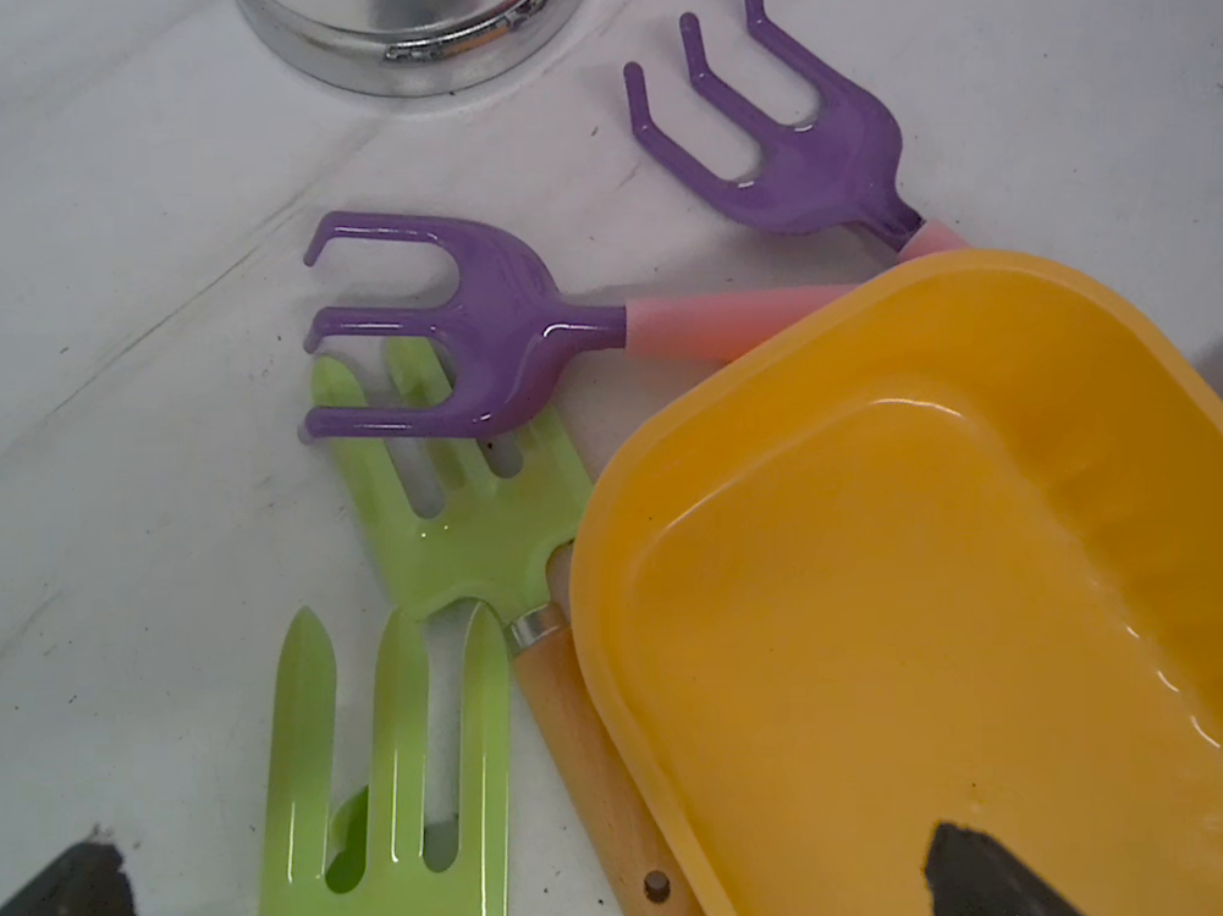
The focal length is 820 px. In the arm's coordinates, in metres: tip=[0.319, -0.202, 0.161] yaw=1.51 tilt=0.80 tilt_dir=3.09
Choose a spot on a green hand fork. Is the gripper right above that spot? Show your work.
Green hand fork: pixel (478, 551)
Spot straight below the gripper: (504, 772)
Error right in the picture: about -0.007 m
Error up in the picture: about 0.057 m
Picture right, in the arm's axes = (cos(yaw), sin(yaw)) = (cos(1.51), sin(1.51)) = (0.061, 0.998)
Picture up, in the arm's axes = (-sin(yaw), cos(yaw)) = (-0.998, 0.061)
Move = error right * picture right + error up * picture up = -0.007 * (0.061, 0.998) + 0.057 * (-0.998, 0.061) = (-0.057, -0.004) m
New position = tip + move = (0.319, -0.202) + (-0.057, -0.004) = (0.262, -0.206) m
Distance to move = sqrt((-0.057)^2 + (-0.004)^2) = 0.057 m
Lined up (within 0.02 m)? 0.057 >= 0.02, so no
